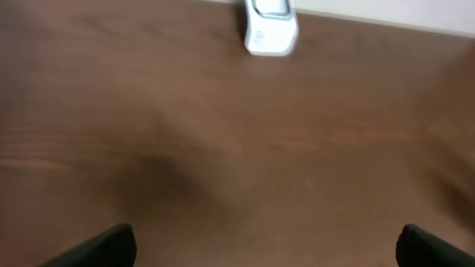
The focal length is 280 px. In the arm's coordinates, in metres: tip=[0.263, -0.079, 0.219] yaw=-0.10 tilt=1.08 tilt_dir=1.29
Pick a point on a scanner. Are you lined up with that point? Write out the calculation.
Scanner: pixel (269, 26)
Going straight down, the gripper lands: below the picture
Error right in the picture ≈ 0.062 m
Error up in the picture ≈ 0.388 m
Picture right, in the arm's axes = (cos(yaw), sin(yaw)) = (cos(-0.10), sin(-0.10)) = (0.995, -0.100)
Picture up, in the arm's axes = (-sin(yaw), cos(yaw)) = (0.100, 0.995)
Move = error right · picture right + error up · picture up = 0.062 · (0.995, -0.100) + 0.388 · (0.100, 0.995) = (0.100, 0.380) m
Goal = tip + move = (0.263, -0.079) + (0.100, 0.380) = (0.363, 0.301) m
Length of the move = √(0.100² + 0.380²) = 0.393 m
Lined up (within 0.02 m)? 0.393 ≥ 0.02, so no
